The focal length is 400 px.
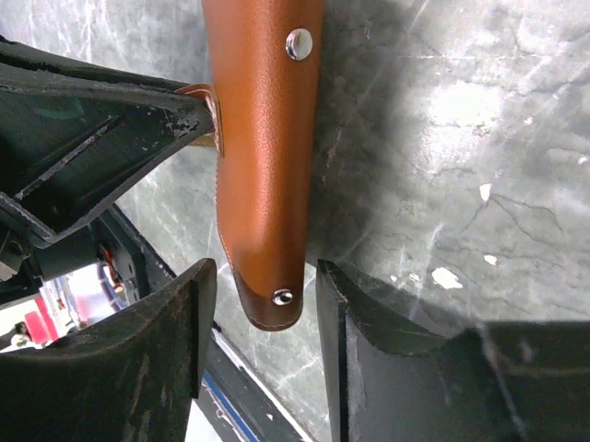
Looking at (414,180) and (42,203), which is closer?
(414,180)

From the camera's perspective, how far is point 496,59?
0.09 m

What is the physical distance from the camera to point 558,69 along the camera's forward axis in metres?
0.08

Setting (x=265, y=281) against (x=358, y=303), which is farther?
(x=265, y=281)

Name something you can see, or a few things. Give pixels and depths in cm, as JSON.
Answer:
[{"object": "card holder", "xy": [266, 166], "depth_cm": 11.2}]

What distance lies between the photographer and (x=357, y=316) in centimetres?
8.9

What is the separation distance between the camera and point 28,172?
0.15 m

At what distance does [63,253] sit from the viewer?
1.137 ft

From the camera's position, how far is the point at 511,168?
0.09 metres

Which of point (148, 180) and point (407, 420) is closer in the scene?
point (407, 420)

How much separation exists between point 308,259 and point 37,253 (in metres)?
0.28

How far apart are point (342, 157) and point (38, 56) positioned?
12.0 cm

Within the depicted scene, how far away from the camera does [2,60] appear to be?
13.6cm

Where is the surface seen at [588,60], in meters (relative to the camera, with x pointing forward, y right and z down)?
(0.075, 0.054, -0.030)

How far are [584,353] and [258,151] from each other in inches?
3.53

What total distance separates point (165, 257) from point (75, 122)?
0.16 meters

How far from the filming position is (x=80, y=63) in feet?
0.50

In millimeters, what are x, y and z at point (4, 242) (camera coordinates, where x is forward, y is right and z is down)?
(143, -107, 8)
